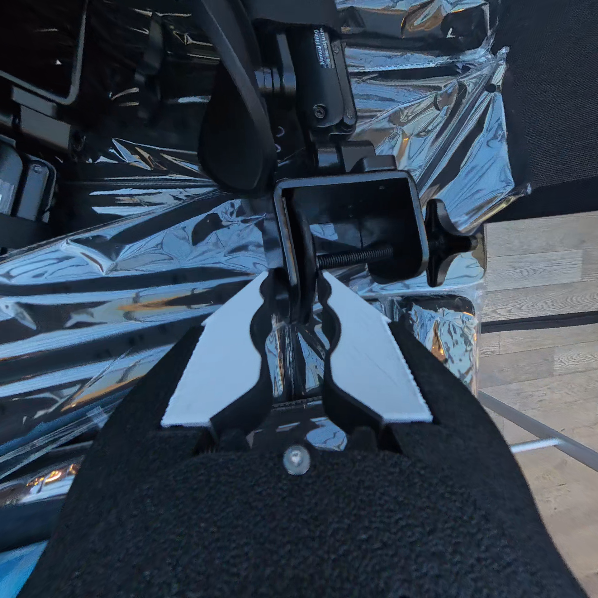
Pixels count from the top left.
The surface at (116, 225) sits 17.5 centimetres from the camera.
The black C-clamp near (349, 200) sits 14.7 centimetres from the camera.
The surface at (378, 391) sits 7.0 centimetres from the camera.
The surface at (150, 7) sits 16.1 centimetres from the camera.
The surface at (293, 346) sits 22.9 centimetres from the camera.
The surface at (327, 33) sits 13.7 centimetres from the camera.
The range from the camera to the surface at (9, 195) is 15.5 centimetres.
